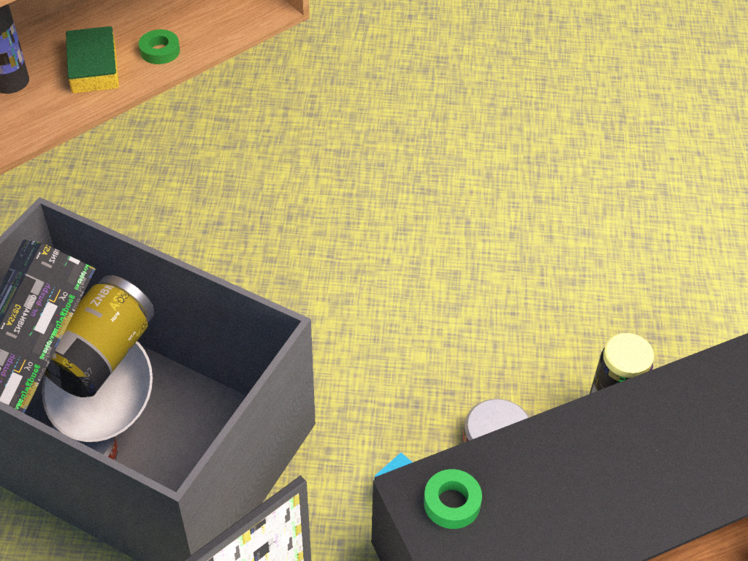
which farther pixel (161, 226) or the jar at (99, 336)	Pixel (161, 226)
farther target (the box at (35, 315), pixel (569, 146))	Pixel (569, 146)
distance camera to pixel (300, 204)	1.71 meters
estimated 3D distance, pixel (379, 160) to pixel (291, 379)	0.55 meters
